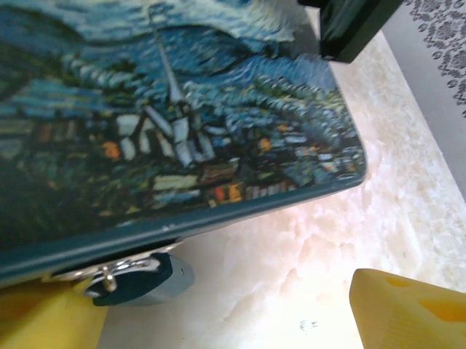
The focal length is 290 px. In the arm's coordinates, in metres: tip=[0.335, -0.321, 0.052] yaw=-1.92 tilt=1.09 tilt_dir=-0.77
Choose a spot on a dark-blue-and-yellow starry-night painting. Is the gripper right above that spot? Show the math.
Dark-blue-and-yellow starry-night painting: at (182, 123)
Going straight down, the gripper lands at: (176, 290)
Offset right in the image: about -0.043 m, after correcting for the viewing angle (in raw pixels, the point is right of the landing spot)
Offset up in the image: about 0.019 m
Image right, in the arm's axes = (cos(yaw), sin(yaw)) = (cos(-1.92), sin(-1.92)) = (-0.342, -0.940)
Image up, in the arm's axes = (-sin(yaw), cos(yaw)) = (0.940, -0.342)
Move = offset right * image right + offset up * image up = -0.043 * (-0.342, -0.940) + 0.019 * (0.940, -0.342) = (0.033, 0.034) m
Target = tip + move = (0.335, -0.321) + (0.033, 0.034) = (0.368, -0.287) m
Length of the move = sqrt(0.033^2 + 0.034^2) = 0.047 m
Lined up (within 0.02 m)? 0.047 >= 0.02, so no
